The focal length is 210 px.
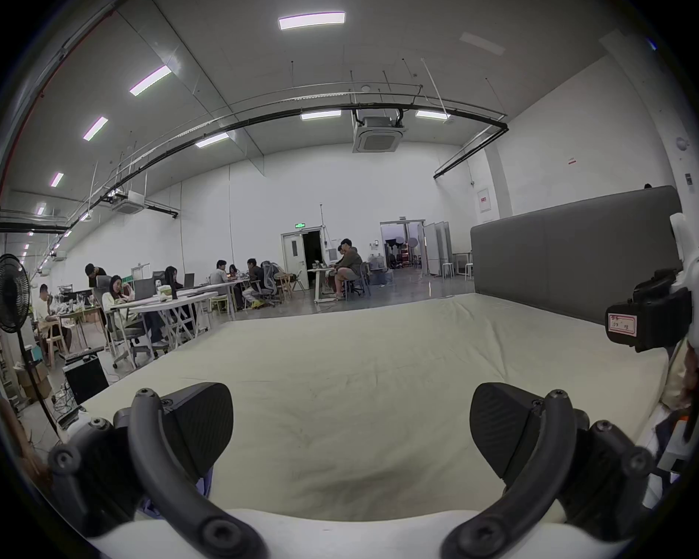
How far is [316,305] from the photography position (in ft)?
14.60

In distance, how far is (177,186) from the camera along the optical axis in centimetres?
641.7

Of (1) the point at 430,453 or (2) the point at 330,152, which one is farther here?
(2) the point at 330,152

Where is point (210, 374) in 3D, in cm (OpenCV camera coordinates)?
(-51.6, 35.2, 62.1)

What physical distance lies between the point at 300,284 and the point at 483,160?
8328mm

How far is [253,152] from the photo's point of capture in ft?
18.95

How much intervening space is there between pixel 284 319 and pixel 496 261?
1.50 m

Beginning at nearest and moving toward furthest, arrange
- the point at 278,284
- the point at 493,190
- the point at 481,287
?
1. the point at 481,287
2. the point at 278,284
3. the point at 493,190

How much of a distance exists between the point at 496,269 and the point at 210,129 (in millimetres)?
6984

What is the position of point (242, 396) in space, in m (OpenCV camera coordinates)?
(-0.310, 0.341, 0.504)

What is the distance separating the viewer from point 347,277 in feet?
14.09

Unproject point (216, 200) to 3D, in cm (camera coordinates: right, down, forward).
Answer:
(-503.8, -300.0, 667.6)

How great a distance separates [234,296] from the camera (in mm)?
4855

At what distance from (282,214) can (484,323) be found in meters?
7.27

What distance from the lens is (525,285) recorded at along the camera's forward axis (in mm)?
919

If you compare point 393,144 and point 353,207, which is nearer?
point 393,144

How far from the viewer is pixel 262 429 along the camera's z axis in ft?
1.23

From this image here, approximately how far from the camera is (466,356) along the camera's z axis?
59.7 centimetres

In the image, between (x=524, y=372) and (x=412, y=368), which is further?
(x=412, y=368)

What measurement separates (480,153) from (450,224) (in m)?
3.20

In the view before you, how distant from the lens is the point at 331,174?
698.7cm

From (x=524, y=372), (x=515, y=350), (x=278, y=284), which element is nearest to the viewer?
(x=524, y=372)

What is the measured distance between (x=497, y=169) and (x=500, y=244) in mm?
7815
